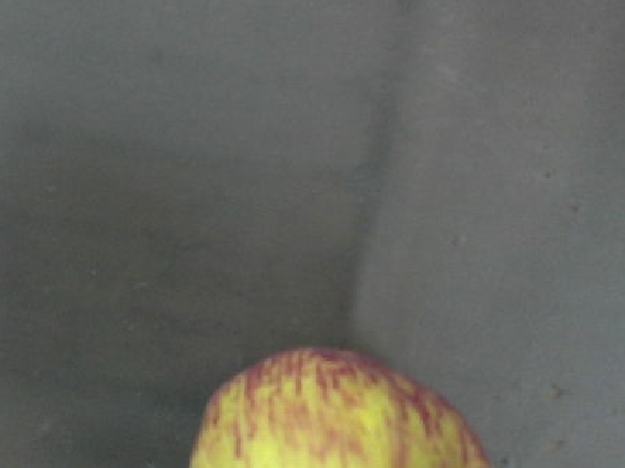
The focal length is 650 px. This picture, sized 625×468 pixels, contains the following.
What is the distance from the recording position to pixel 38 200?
143 millimetres

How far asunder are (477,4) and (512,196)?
0.134 feet

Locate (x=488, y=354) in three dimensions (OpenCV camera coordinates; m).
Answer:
(0.041, 0.028, 0.154)

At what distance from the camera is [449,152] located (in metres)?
0.145

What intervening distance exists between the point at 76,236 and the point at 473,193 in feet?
0.291

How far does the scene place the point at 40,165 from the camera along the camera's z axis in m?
0.142

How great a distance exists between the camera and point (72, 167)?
14.2 centimetres

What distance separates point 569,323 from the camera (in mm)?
153

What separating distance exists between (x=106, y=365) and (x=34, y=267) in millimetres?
28

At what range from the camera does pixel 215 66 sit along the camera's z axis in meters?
0.140

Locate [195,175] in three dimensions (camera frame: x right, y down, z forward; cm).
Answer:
(-2.6, -1.3, 14.4)

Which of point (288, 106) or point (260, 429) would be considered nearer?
point (260, 429)

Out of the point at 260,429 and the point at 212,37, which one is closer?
the point at 260,429

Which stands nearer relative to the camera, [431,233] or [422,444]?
[422,444]

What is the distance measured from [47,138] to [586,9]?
0.117m

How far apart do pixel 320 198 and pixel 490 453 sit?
0.074 m

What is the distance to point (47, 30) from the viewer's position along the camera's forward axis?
137mm

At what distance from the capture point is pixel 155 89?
140 mm

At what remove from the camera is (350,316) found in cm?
15.1

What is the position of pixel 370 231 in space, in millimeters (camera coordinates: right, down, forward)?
(13, 0, 147)
